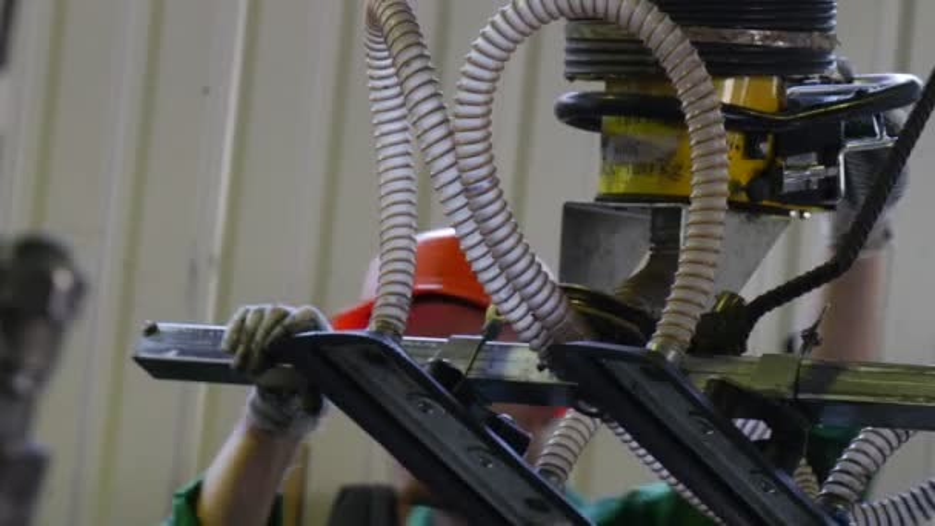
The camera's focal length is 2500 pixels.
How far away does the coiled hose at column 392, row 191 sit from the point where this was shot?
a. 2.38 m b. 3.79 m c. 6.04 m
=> a
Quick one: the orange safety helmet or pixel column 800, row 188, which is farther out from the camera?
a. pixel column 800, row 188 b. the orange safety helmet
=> b
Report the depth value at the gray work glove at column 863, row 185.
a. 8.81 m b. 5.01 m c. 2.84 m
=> c
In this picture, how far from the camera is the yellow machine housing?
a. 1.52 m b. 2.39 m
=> b
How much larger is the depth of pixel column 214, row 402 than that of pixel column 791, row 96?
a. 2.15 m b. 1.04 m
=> a
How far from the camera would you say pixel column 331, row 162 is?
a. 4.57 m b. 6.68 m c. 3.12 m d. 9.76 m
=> a
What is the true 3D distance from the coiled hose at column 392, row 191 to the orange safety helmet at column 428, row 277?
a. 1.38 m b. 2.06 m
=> a
